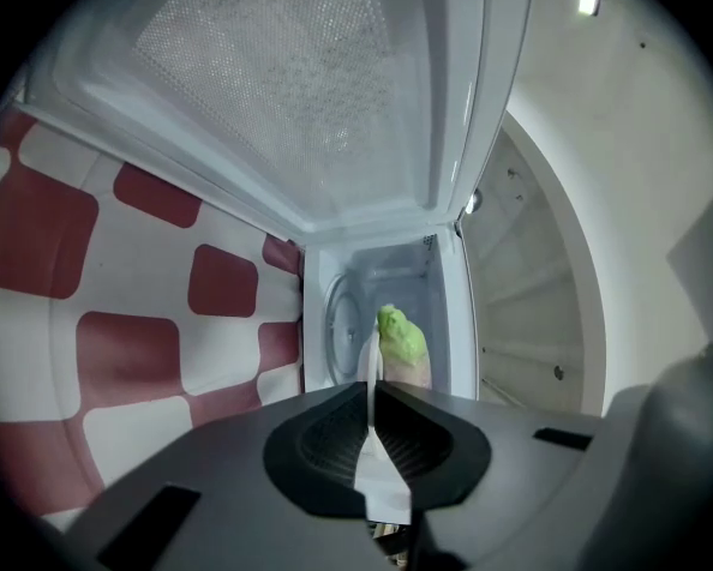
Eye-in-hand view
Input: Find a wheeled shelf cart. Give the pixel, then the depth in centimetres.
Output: No wheeled shelf cart in view, so I can't say.
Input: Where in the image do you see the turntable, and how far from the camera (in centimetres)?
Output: (339, 322), 31.9 centimeters
